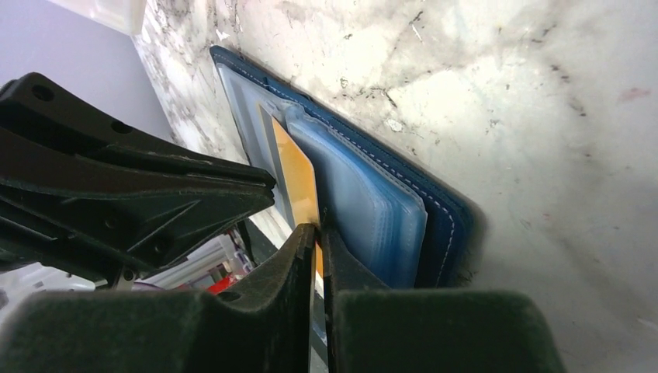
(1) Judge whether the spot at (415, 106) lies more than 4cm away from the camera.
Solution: yes
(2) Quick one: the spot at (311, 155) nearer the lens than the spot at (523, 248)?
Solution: no
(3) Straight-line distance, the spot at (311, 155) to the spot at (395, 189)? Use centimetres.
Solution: I get 4.3cm.
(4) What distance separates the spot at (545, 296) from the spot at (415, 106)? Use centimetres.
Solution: Looks like 5.3cm.
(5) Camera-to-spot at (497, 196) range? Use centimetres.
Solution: Close to 7.4cm.
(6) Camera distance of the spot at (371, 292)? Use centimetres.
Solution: 3.4cm from the camera.
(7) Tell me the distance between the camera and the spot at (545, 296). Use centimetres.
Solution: 7.5cm.
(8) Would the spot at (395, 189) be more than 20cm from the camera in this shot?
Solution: no
